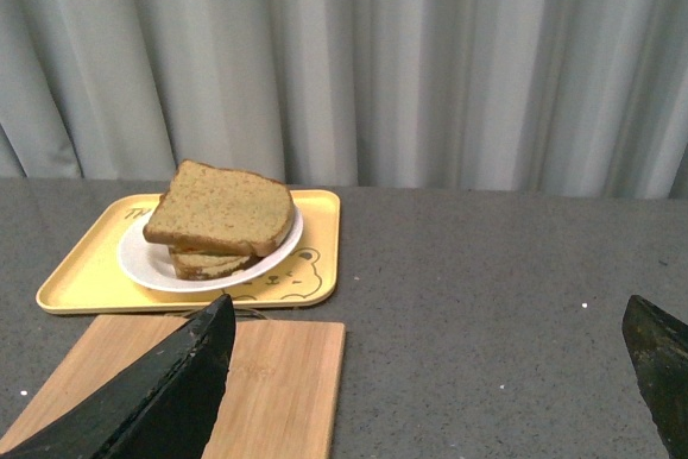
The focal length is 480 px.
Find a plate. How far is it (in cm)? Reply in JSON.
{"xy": [144, 261], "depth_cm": 51.1}
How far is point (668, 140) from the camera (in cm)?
65.6
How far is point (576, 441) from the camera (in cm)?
36.0
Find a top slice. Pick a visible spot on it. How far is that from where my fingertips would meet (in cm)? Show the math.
Where the fingertips would meet: pixel (418, 308), depth ≈ 10.0 cm
Top slice: pixel (222, 211), depth ≈ 50.9 cm
Ahead = object depth - fingertip depth = 50.9 - 10.0 = 40.9 cm
Right of the fingertips ≈ -17.8 cm
Down from the fingertips ≈ -1.3 cm
Total distance = √(ahead² + right² + down²) = √(40.9² + (-17.8)² + (-1.3)²) = 44.6 cm
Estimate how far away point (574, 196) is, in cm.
69.1
